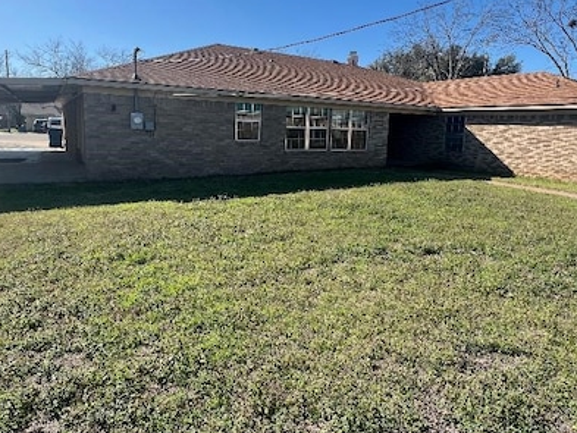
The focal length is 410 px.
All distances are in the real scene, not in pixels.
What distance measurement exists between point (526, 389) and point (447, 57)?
3602cm

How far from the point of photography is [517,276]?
501 cm

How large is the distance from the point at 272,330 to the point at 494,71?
122ft

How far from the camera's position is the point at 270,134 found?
1312 centimetres

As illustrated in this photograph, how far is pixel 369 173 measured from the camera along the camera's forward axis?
1395cm

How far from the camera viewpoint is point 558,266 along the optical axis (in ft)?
18.0

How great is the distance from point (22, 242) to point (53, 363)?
3225 millimetres

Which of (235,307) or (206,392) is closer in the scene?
(206,392)

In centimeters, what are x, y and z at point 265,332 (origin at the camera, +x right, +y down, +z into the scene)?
(-20, 92, 344)

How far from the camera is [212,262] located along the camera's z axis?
16.2 feet

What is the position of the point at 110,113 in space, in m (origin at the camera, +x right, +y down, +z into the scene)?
(-4.67, -2.71, 10.28)

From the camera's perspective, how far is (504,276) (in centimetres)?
498

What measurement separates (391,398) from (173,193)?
750 centimetres

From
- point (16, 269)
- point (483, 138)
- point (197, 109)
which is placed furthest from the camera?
point (483, 138)

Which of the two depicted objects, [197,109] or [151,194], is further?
[197,109]

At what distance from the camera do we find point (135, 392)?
264 cm

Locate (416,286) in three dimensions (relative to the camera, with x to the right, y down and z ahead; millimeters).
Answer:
(1323, 714, 4541)

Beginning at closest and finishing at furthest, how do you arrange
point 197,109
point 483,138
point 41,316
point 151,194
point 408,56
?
point 41,316 → point 151,194 → point 197,109 → point 483,138 → point 408,56

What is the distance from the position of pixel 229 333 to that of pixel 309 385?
2.74 ft

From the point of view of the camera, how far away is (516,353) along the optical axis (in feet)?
11.2

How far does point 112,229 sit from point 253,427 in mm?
4567

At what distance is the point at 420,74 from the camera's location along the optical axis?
34.9 meters

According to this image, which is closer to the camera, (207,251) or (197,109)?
(207,251)
